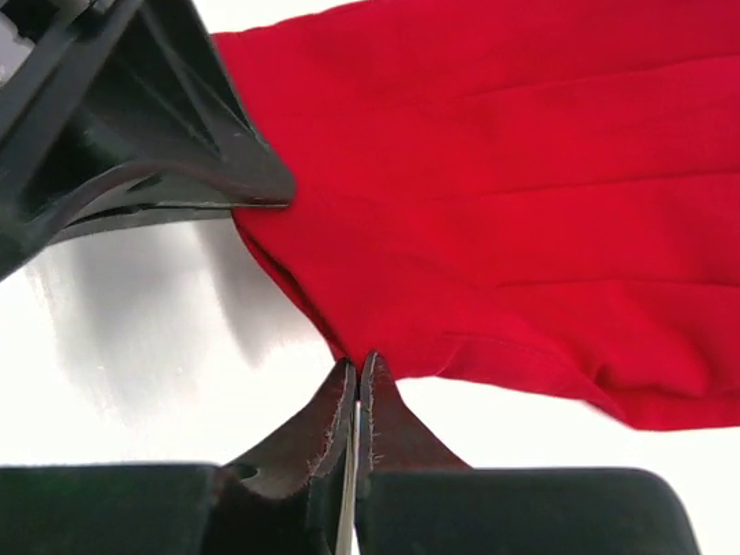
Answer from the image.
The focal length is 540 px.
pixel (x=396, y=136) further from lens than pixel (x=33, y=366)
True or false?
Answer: True.
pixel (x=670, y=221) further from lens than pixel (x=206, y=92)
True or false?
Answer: True.
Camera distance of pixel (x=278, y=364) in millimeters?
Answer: 239
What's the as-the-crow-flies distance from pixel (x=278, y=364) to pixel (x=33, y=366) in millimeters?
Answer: 95
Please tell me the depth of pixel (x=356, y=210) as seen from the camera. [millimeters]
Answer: 237
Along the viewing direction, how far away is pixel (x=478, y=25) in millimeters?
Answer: 266
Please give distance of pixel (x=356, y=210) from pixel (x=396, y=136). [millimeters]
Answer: 47
